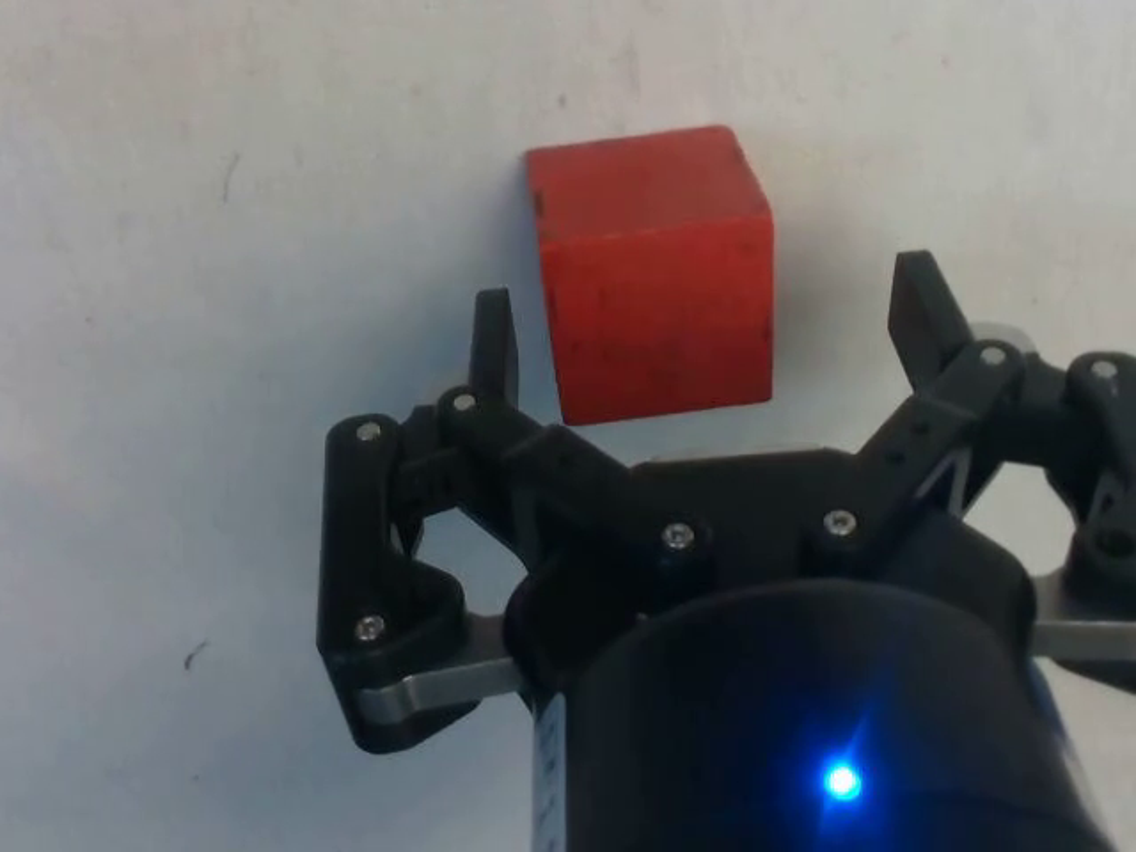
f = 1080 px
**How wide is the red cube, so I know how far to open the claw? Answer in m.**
0.048

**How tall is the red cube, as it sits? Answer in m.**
0.050

